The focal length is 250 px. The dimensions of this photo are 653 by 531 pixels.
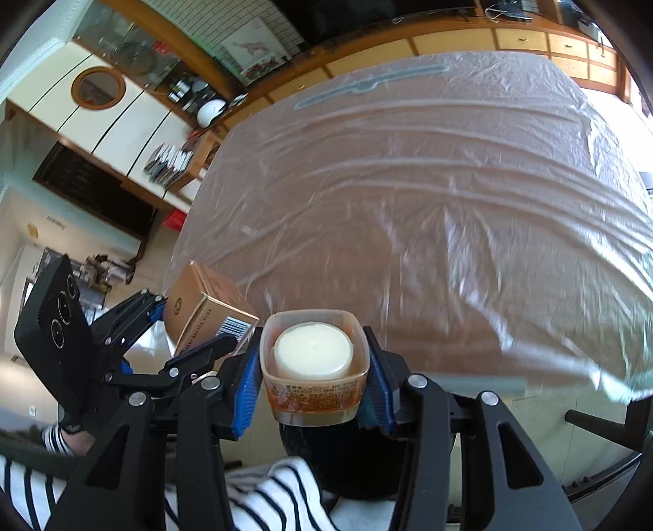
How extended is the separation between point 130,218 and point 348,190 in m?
3.40

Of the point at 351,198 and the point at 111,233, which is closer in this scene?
the point at 351,198

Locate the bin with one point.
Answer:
(351, 462)

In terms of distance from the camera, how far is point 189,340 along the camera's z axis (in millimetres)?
159

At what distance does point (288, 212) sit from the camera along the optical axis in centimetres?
28.3

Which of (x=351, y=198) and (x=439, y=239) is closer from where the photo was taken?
(x=439, y=239)

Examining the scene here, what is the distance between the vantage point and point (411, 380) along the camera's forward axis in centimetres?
7.3

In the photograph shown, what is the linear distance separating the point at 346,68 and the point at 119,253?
3.41m

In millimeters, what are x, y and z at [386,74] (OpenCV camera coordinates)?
(115, -327, 297)

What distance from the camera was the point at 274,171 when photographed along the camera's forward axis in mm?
332

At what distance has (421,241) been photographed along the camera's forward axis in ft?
0.62

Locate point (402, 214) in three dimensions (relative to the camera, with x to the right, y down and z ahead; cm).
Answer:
(7.6, -5.3, 20.6)

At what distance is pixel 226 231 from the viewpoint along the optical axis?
13.37 inches

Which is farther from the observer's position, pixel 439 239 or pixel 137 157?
pixel 137 157

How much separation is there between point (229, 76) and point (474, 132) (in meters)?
2.23

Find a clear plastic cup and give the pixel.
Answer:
(313, 368)

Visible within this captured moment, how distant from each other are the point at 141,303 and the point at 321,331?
19.7 cm

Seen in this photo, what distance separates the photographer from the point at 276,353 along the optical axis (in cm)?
9.4

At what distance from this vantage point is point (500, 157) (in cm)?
16.9
